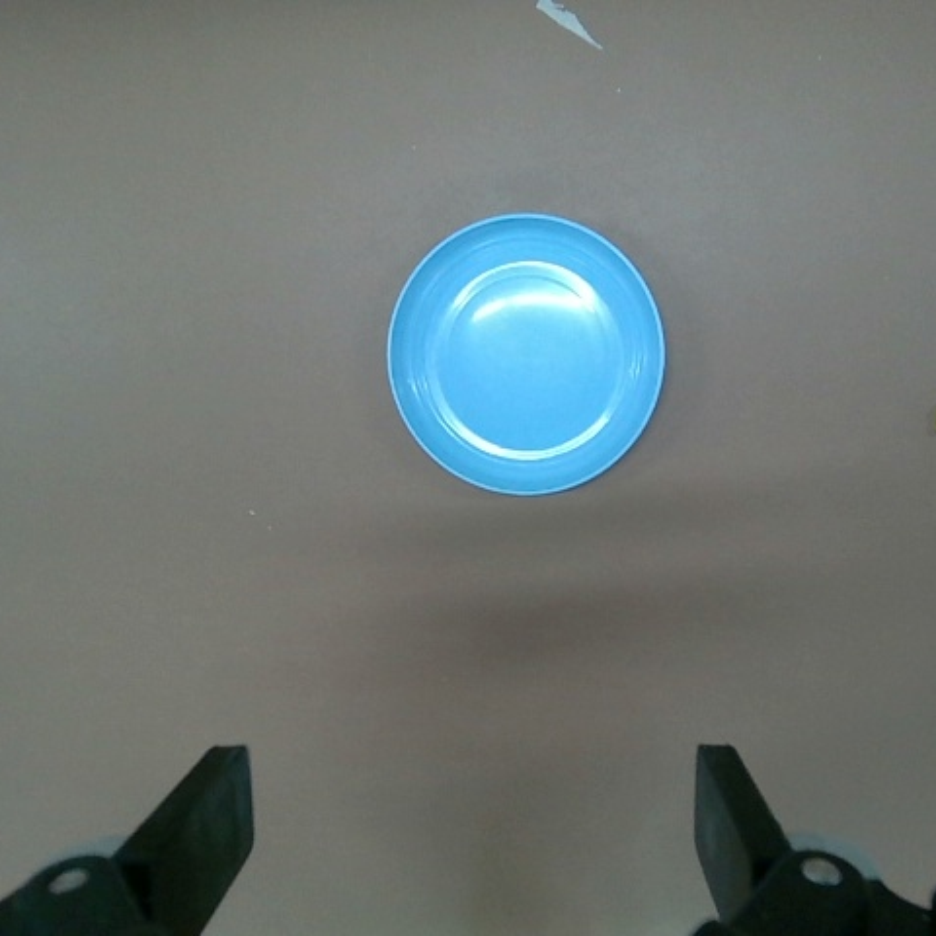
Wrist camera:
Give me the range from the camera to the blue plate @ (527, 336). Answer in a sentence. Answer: The photo places the blue plate @ (527, 336) at a depth of 550 millimetres.
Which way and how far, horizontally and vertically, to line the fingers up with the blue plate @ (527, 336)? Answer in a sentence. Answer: Centering the claw on the blue plate @ (527, 336) means moving it 13 millimetres right and 130 millimetres up.
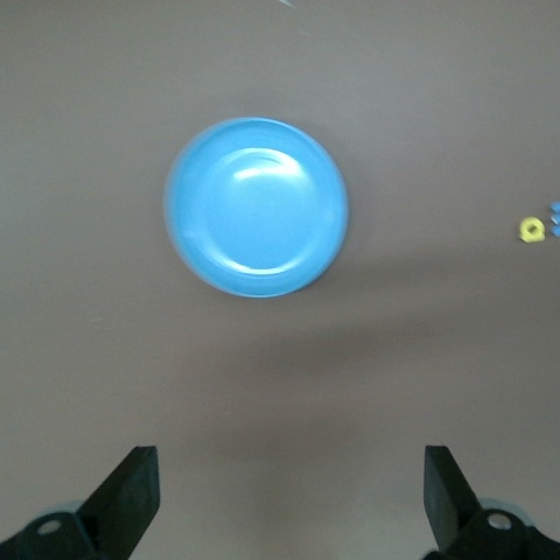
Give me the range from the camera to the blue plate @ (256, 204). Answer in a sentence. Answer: The photo places the blue plate @ (256, 204) at a depth of 516 millimetres.
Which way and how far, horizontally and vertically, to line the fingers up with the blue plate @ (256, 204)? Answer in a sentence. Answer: Centering the claw on the blue plate @ (256, 204) means moving it 64 millimetres left and 122 millimetres up.
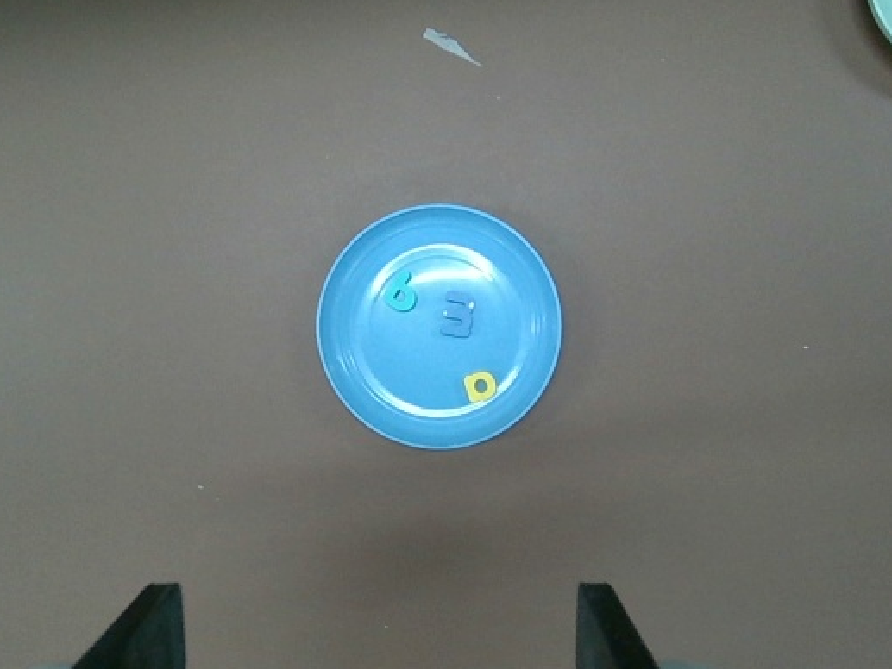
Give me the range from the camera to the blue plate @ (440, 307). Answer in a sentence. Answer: The photo places the blue plate @ (440, 307) at a depth of 554 millimetres.
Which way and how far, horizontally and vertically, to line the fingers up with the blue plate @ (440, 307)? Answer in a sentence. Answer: Centering the claw on the blue plate @ (440, 307) means moving it 23 millimetres right and 59 millimetres up.
